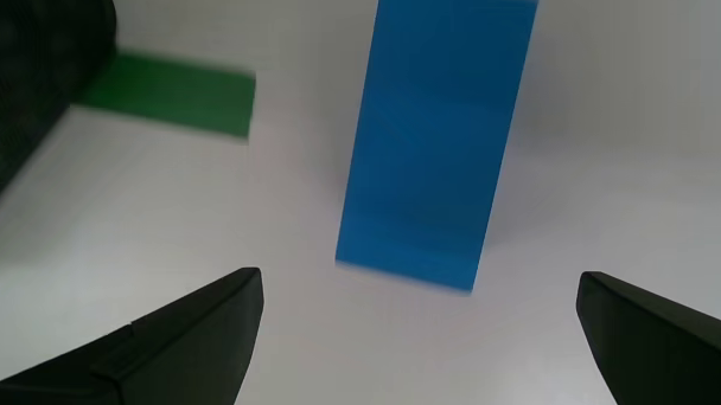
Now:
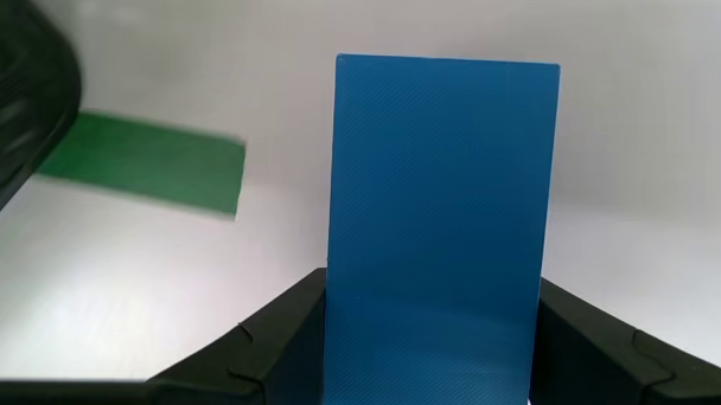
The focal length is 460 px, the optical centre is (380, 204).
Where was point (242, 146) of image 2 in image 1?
[253, 79]
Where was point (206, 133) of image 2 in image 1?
[223, 67]
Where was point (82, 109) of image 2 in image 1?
[117, 47]
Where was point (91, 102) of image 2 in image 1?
[123, 41]
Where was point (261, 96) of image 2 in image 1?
[270, 35]
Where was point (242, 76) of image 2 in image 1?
[254, 17]
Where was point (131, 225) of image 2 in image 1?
[157, 149]
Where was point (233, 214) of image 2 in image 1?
[245, 139]
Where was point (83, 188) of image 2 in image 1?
[116, 117]
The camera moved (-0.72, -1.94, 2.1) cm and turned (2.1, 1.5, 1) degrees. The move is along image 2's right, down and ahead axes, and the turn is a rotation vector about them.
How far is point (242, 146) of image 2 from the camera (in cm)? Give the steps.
Same point in image 1: (253, 79)
Lens distortion: small
Corrected for the turn = (253, 79) rotated by (-2.1, -1.5, -1) degrees = (239, 98)
Shift in y = 98 - 146 = -48 px
Pixels from centre = 98 - 204 = -106 px
Depth = (focal length · move down - pixels from centre · move ahead) / shift = (460 · (-1.94) - (-106) · 2.1) / (-48) = (-892.4 - (-222.6)) / (-48) = -669.8 / (-48) = 14.0 cm
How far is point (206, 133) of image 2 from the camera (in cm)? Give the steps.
Same point in image 1: (223, 67)
Lens distortion: small
Corrected for the turn = (223, 67) rotated by (-2.1, -1.5, -1) degrees = (209, 87)
Shift in y = 87 - 133 = -46 px
Pixels from centre = 87 - 204 = -117 px
Depth = (focal length · move down - pixels from centre · move ahead) / shift = (460 · (-1.94) - (-117) · 2.1) / (-46) = (-892.4 - (-245.7)) / (-46) = -646.7 / (-46) = 14.1 cm
